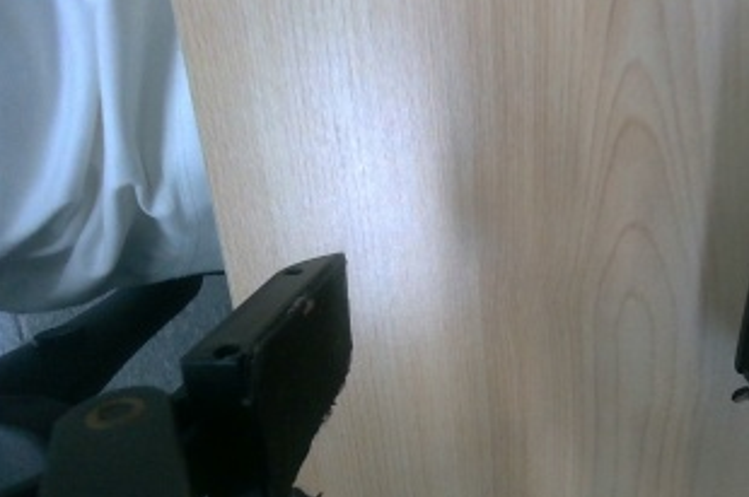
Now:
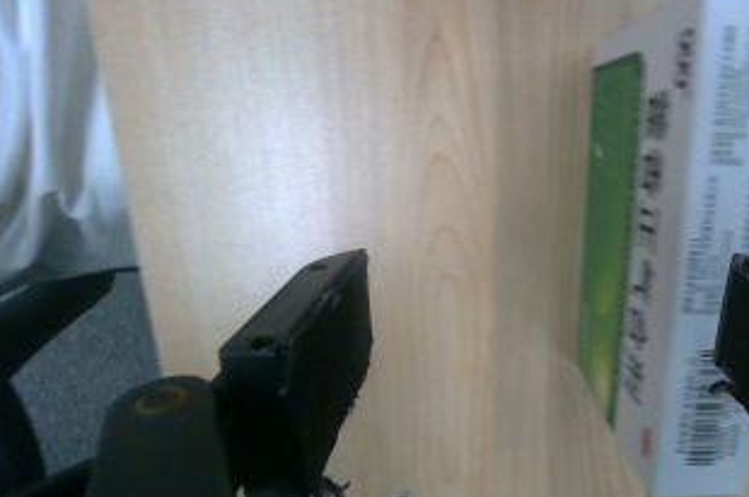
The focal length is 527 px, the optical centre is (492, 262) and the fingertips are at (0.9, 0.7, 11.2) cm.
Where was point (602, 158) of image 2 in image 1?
out of view
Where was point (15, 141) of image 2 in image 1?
[83, 124]
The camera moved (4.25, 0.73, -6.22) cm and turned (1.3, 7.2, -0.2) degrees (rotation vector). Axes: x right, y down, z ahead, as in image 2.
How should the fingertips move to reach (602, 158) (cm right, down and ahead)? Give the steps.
Match in image 1: out of view, so can't triangulate
Estimated depth ≈ 20.0 cm
Right of the camera = (x − centre x) × depth ÷ focal length = (602 − 492) × 20.0 ÷ 527 = 4.2 cm
Down from the camera = (y − centre y) × depth ÷ focal length = (158 − 262) × 20.0 ÷ 527 = -3.9 cm
From the fingertips = (right, down, depth) − fingertips = (4.2, -3.9, 20.0) − (0.9, 0.7, 11.2) = (3.3, -4.6, 8.8) cm
Between the fingers? no
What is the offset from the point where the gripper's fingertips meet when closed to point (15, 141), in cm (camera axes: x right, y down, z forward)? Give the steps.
Match in image 1: (83, 124)
Lens distortion: small
Without the rotation = (83, 124) rotated by (-1.3, -7.2, 0.2) degrees = (-32, 120)
Shift in x = -32 − 15 = -47 px
Pixels from centre = -32 − 492 = -524 px
Depth = (focal length × move right − pixels from centre × move ahead) ÷ shift = (527 × 4.25 − (-524) × (-6.22)) ÷ (-47) = (2239.75 − 3259.28) ÷ (-47) = -1019.53 ÷ (-47) = 21.7 cm
Right of the camera ≈ -19.8 cm
Down from the camera ≈ -5.1 cm
From the fingertips = (right, down, depth) − fingertips = (-19.8, -5.1, 21.7) − (0.9, 0.7, 11.2) = (-20.7, -5.8, 10.5) cm
Between the fingers? no
